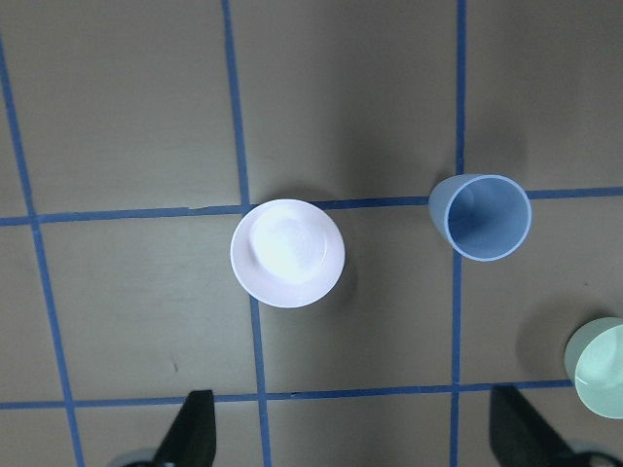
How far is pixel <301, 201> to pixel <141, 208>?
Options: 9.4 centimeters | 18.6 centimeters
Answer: 18.6 centimeters
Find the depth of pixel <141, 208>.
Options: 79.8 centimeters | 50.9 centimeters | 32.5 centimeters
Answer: 50.9 centimeters
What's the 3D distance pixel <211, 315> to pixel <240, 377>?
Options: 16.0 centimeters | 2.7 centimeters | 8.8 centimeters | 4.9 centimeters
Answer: 8.8 centimeters
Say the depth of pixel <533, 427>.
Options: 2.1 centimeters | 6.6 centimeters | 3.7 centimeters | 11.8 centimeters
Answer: 11.8 centimeters
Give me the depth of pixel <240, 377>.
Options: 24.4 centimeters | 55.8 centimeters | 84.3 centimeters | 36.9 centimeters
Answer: 55.8 centimeters
